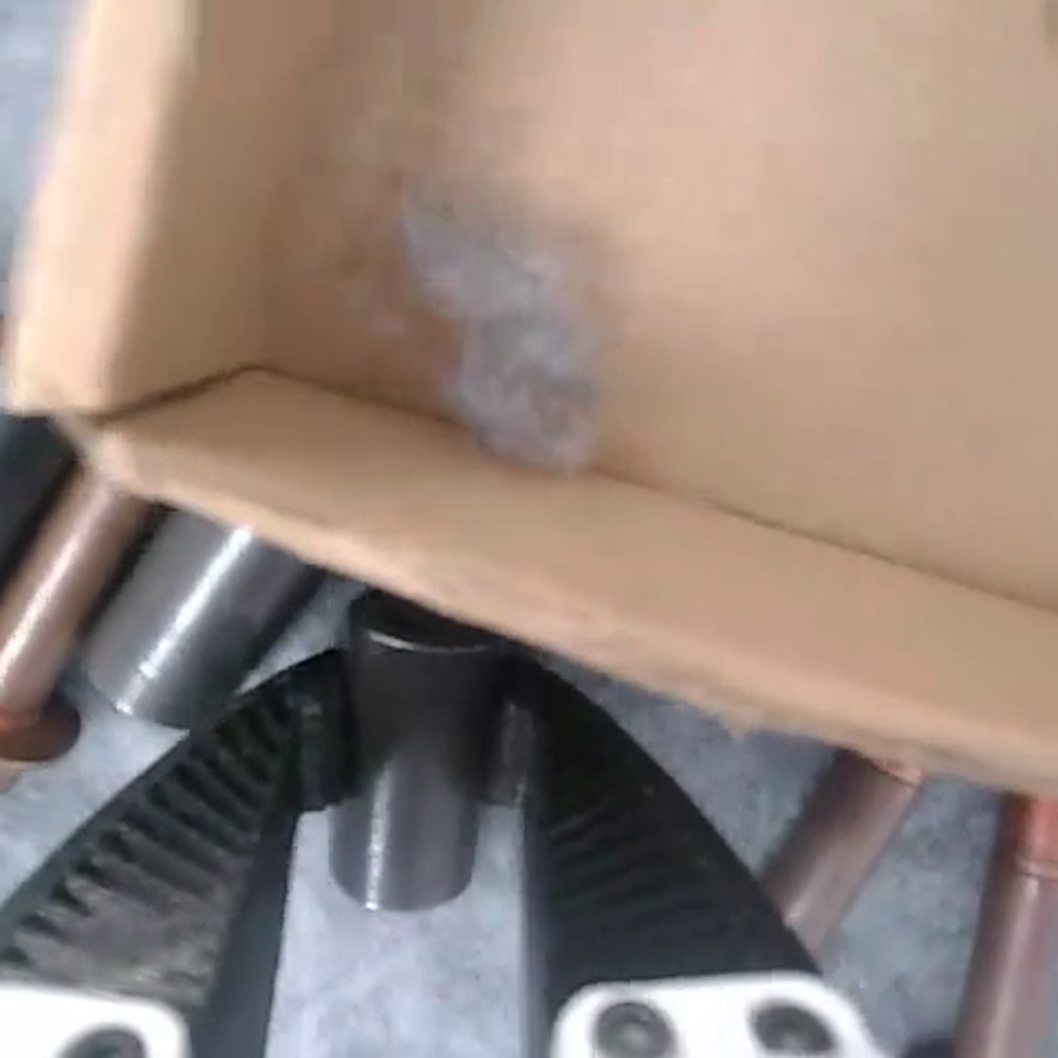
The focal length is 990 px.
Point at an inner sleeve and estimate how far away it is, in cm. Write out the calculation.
Location: (197, 618)
Edges: (131, 574), (255, 666)
Apparent span = sqrt((255 - 131)^2 + (666 - 574)^2) = 154 px
True span ≈ 1.8 cm
Distance from the camera = focal length * true span / apparent span = 990 * 1.8 / 154 = 11.6 cm
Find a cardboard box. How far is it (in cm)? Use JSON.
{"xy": [611, 554], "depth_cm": 9.0}
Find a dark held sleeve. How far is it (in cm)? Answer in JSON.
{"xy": [393, 818], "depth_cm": 11.6}
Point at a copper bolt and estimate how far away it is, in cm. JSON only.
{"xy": [14, 649], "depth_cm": 12.1}
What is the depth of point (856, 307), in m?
0.107
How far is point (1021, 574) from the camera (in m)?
0.114
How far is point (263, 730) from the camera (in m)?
0.110
